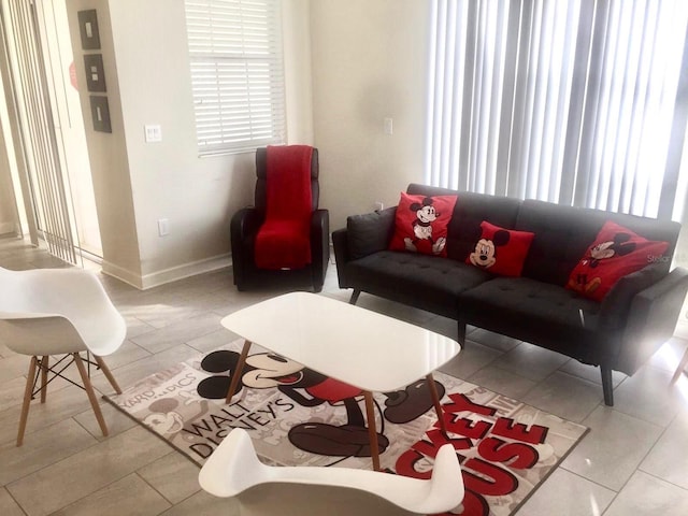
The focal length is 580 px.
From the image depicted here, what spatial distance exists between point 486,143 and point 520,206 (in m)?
0.64

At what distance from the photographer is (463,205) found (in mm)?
3736

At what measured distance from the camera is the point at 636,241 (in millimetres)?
2941

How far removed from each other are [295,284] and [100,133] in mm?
1798

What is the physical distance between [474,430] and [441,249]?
143cm

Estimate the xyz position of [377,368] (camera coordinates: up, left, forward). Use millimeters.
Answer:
(-428, -132, 2236)

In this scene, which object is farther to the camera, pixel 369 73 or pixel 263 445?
pixel 369 73

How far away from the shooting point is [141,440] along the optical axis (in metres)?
2.50

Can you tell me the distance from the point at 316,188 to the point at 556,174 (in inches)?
70.3

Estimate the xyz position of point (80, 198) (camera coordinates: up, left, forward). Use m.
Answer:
(0.54, 2.38, 5.19)

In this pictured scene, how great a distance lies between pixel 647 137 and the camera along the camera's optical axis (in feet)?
10.6

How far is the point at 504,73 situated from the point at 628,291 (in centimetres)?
178

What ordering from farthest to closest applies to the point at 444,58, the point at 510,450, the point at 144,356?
the point at 444,58, the point at 144,356, the point at 510,450

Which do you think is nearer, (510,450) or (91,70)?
(510,450)

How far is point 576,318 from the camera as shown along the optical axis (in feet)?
9.19

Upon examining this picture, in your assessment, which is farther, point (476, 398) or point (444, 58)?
point (444, 58)

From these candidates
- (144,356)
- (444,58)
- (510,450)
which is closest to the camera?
(510,450)

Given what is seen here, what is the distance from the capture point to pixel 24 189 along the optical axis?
5.35 meters

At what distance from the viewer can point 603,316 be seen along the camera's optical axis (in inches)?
104

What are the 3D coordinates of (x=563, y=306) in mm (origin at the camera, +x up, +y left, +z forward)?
(-249, -1120, 2932)

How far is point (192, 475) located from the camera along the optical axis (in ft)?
7.49

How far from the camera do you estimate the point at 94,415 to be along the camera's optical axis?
269 centimetres

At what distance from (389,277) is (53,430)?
1.94 m
